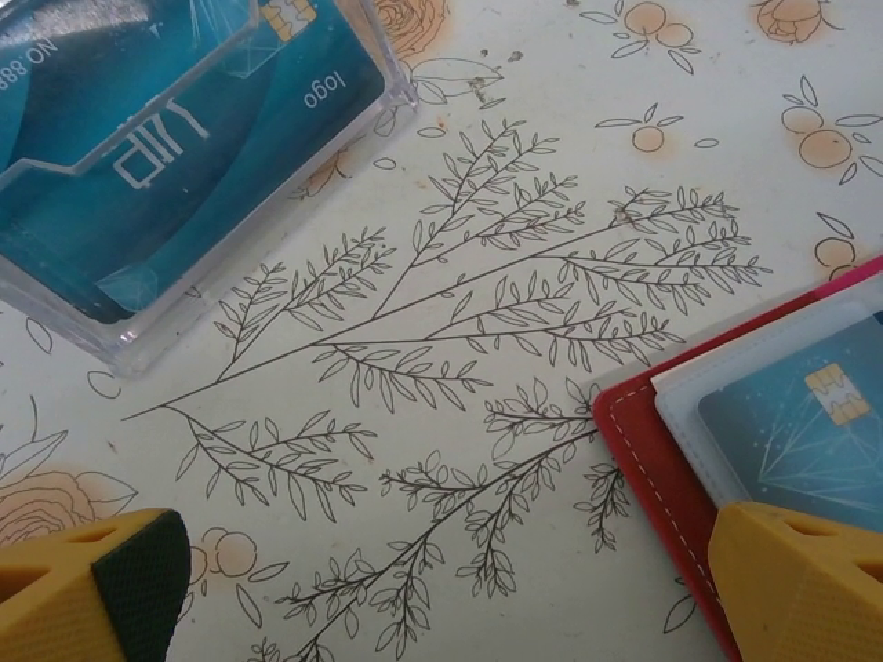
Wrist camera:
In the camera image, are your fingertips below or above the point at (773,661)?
The fingertips appear above the point at (773,661) in the camera image.
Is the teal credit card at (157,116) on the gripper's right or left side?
Left, I think.
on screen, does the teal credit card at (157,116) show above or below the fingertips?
The teal credit card at (157,116) appears above the fingertips in the image.
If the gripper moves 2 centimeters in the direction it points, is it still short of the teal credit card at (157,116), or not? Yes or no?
Yes.
